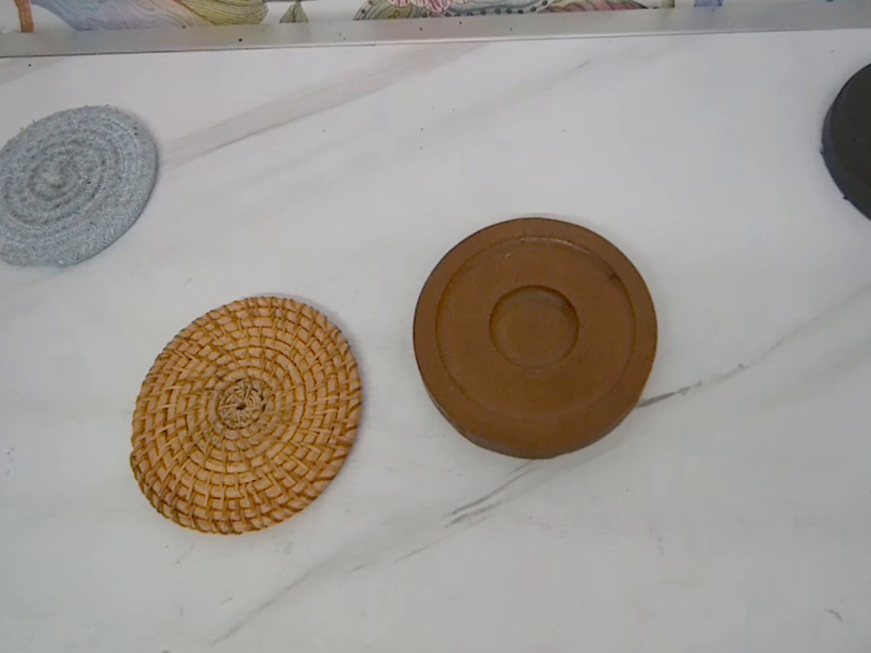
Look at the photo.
Prompt: Cutting the print down the middle and keeping only the left piece, would you still have most of the woven coaster at pixel (61, 196)?
Response: yes

Prompt: Horizontally in the camera view, the space between the woven tan disc at pixel (249, 406) and the brown wooden disc at pixel (534, 312) lies on which side of the brown wooden disc at pixel (534, 312), left or right?
Response: left

Prompt: Which side, right or left, should the arm veer to avoid clipping the woven coaster at pixel (61, 196)?
Response: right

Prompt: If you rotated the image a half turn, which side of the brown wooden disc at pixel (534, 312) would the woven tan disc at pixel (249, 406) be on, left or right?
Response: right

